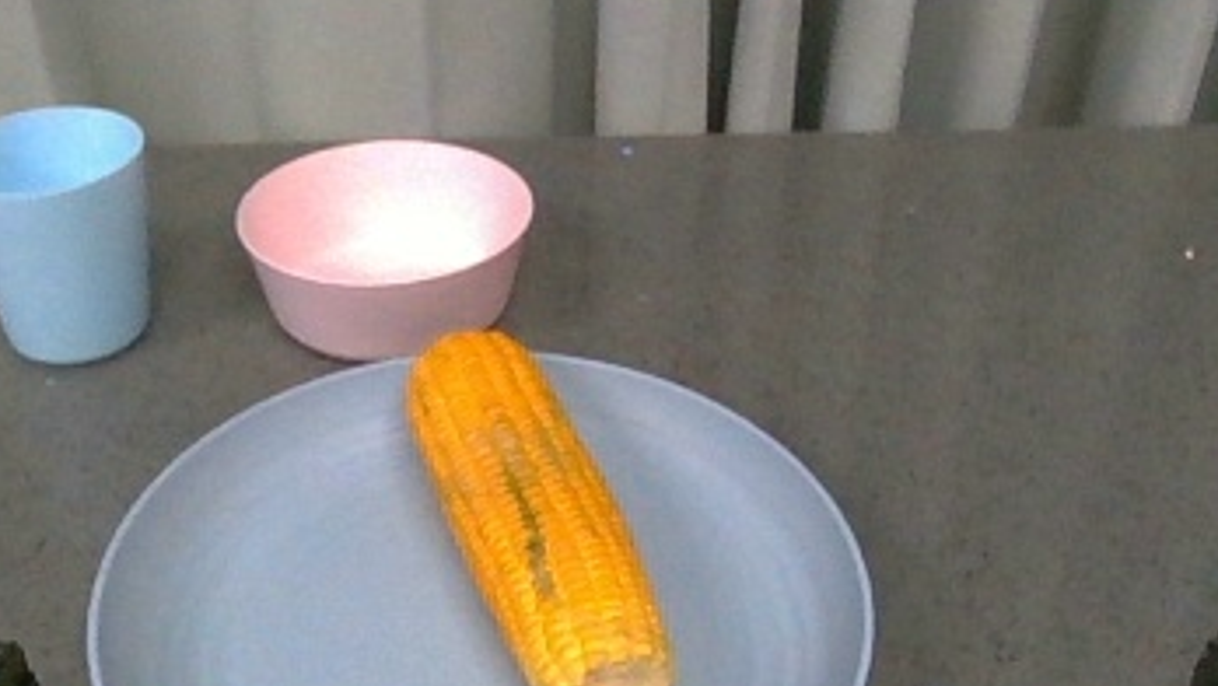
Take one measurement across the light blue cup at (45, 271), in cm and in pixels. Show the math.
Actual size ≈ 10.0 cm
Edge pixels: (40, 110), (49, 362)
Size in the image = √((49 - 40)² + (362 - 110)²) = 252 px
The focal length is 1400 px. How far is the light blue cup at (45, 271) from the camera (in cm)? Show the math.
Distance = focal length · actual size / size in the image = 1400 · 10.0 / 252 = 55.6 cm
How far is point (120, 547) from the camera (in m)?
0.41
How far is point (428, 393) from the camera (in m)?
0.45
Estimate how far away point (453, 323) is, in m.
0.53
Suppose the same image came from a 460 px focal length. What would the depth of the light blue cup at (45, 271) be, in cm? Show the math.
Distance = focal length · actual size / size in the image = 460 · 10.0 / 252 = 18.3 cm
